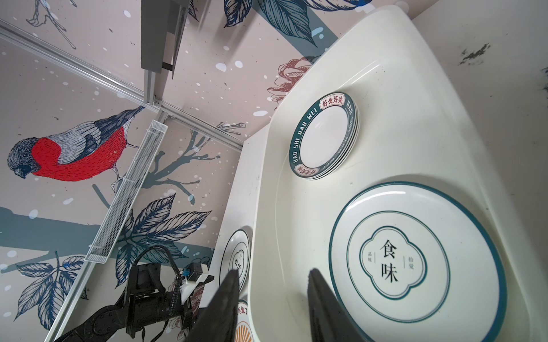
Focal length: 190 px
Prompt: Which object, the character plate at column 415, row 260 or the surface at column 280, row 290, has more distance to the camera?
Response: surface at column 280, row 290

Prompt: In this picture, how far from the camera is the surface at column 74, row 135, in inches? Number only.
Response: 25.5

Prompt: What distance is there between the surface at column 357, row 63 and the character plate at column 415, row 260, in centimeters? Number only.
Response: 33.3

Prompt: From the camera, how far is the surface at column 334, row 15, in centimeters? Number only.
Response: 39.2

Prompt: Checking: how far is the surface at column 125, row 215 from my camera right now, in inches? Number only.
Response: 25.4

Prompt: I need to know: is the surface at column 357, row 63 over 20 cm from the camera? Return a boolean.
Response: true

